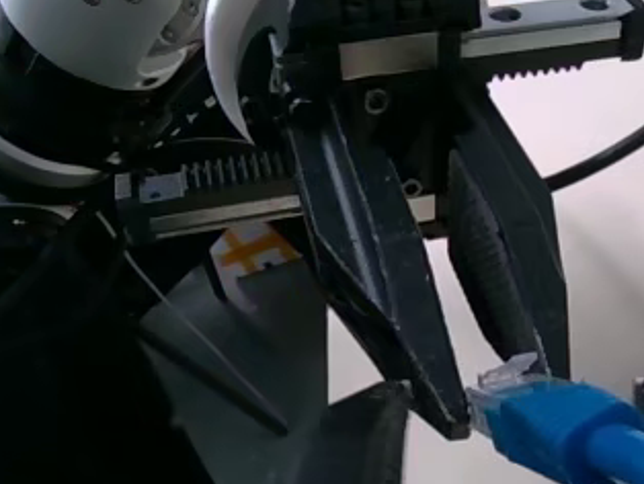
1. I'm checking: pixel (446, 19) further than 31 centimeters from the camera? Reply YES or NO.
NO
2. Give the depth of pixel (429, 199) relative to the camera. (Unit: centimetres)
15.6 centimeters
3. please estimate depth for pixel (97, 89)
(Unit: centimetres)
25.1 centimeters
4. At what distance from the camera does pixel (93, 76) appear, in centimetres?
24.5 centimeters
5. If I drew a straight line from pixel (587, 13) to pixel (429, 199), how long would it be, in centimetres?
5.8 centimeters
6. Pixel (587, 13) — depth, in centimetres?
17.4 centimeters
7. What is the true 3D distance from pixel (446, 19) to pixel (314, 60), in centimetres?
2.4 centimeters
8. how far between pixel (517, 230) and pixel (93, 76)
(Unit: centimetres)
15.9 centimeters
